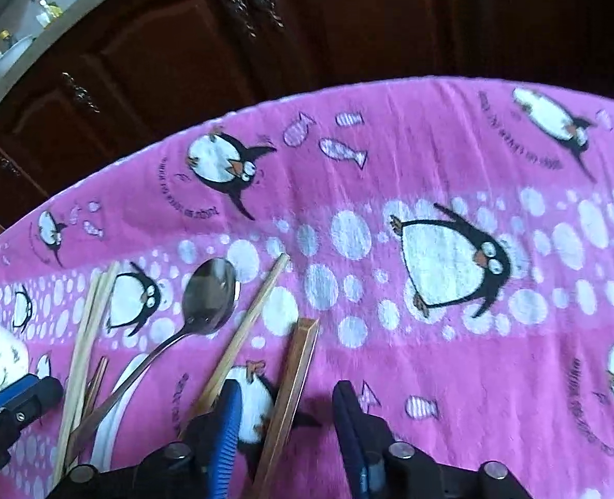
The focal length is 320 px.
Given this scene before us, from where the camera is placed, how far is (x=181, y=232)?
18.5 centimetres

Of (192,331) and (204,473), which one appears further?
(192,331)

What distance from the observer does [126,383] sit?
143 millimetres

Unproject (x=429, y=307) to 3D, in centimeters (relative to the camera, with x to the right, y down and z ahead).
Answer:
(5.3, 2.3, 13.0)

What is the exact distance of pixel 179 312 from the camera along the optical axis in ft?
0.553

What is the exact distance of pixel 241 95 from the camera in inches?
23.77

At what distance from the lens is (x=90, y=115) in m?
0.584

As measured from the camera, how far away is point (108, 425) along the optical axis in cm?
12.9

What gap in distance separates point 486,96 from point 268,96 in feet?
1.805

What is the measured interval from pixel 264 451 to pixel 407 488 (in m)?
0.075

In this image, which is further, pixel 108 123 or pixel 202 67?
pixel 108 123

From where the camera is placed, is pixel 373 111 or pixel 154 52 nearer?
pixel 373 111

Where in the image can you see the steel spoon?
(207, 299)

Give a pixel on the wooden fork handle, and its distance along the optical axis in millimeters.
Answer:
(286, 397), 122 millimeters

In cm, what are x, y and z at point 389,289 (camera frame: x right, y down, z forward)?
(3.7, 1.7, 13.9)

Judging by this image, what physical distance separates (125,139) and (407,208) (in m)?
0.749

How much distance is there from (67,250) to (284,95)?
1.724 ft

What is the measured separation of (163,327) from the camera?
0.546 ft

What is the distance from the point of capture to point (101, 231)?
0.206 meters
